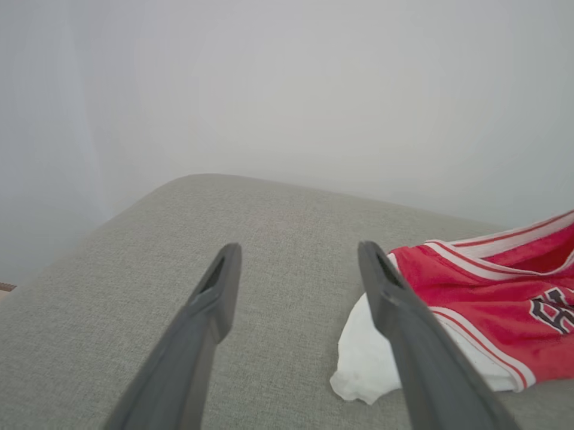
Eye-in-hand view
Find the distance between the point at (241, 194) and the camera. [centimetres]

I'd say 46.1 centimetres.

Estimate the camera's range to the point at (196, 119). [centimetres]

Maybe 66.0 centimetres.

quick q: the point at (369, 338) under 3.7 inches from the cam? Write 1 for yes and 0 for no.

0

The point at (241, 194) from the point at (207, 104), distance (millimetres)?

roughly 290 millimetres

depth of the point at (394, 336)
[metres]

The point at (394, 336) sits about 0.072 metres away.

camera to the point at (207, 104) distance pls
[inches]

Estimated at 25.1 inches.

